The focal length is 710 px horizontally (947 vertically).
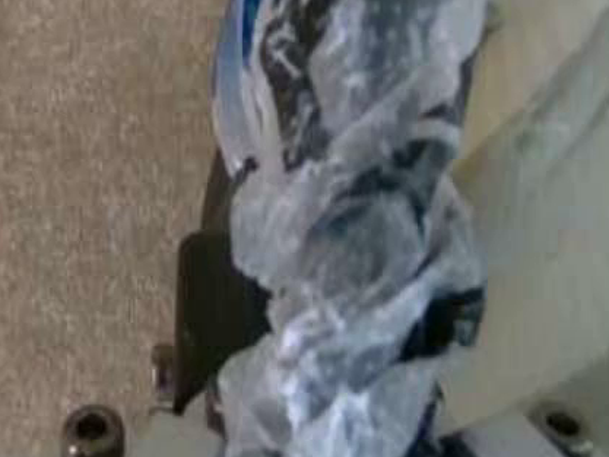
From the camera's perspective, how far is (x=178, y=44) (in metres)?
0.339

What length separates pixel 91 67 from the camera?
32.8 cm

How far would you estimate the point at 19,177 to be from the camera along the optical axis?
315 millimetres

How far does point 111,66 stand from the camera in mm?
330

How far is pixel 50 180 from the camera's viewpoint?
318mm

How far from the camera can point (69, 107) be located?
0.323 meters

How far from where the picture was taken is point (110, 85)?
32.9 cm

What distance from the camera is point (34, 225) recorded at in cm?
31.4
